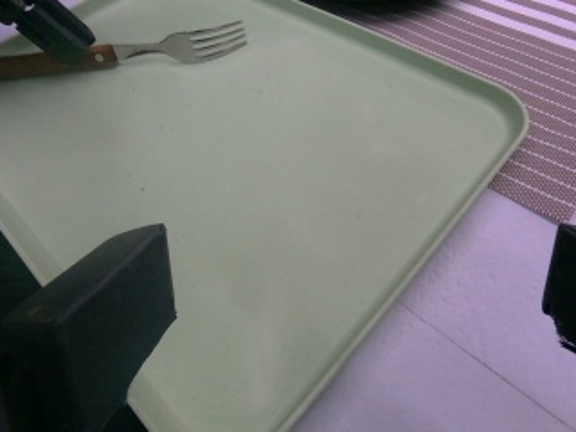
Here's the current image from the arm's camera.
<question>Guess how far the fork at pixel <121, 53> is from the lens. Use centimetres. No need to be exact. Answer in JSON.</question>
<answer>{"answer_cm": 33}</answer>
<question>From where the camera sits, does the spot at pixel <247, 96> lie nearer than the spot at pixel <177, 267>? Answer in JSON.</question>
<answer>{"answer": false}</answer>
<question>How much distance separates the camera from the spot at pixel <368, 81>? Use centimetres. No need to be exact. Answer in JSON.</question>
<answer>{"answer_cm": 27}</answer>
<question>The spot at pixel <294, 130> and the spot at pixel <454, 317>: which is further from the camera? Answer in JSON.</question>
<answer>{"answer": "spot at pixel <294, 130>"}</answer>
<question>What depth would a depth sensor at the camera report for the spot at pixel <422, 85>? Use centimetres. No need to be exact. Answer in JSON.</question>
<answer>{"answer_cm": 26}</answer>
